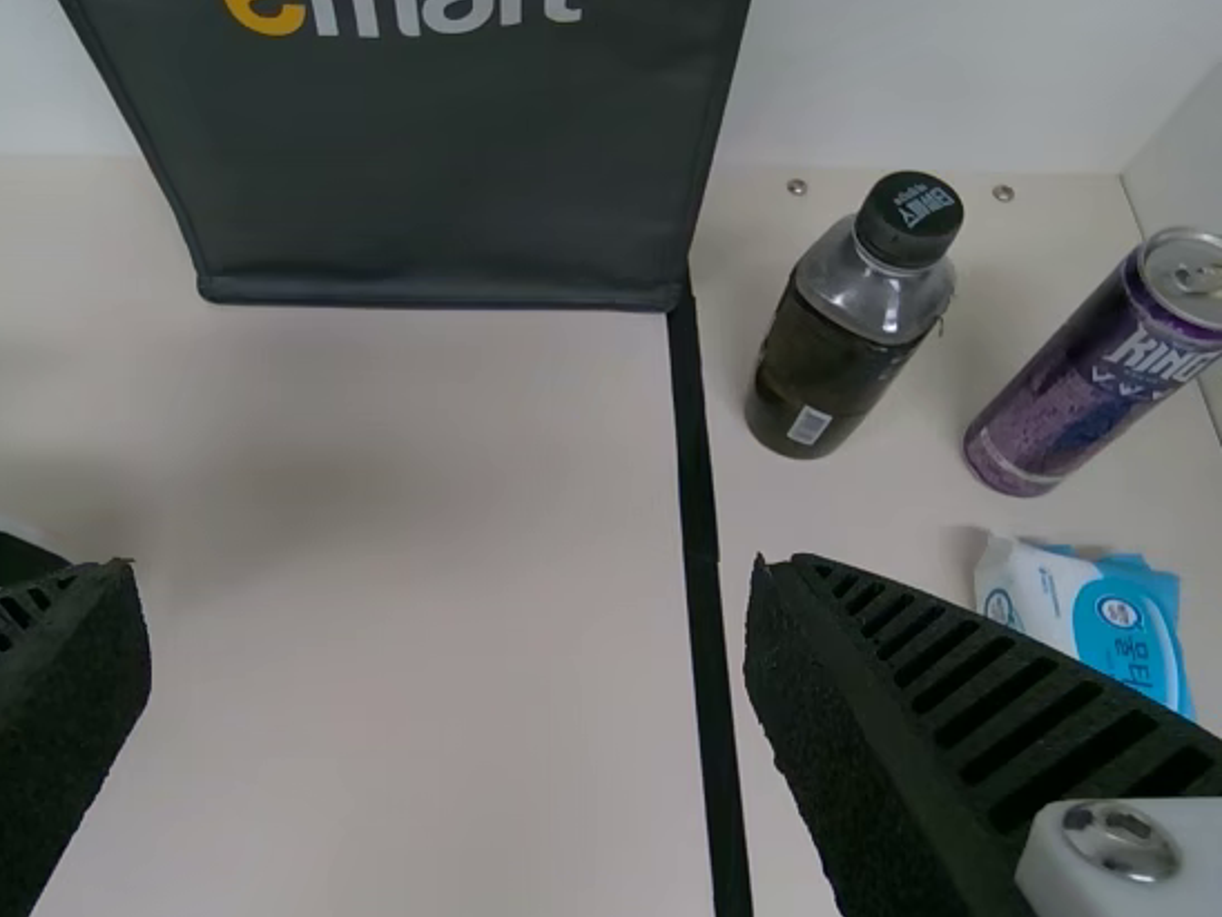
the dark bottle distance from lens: 0.398 meters
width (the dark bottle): 0.069 meters
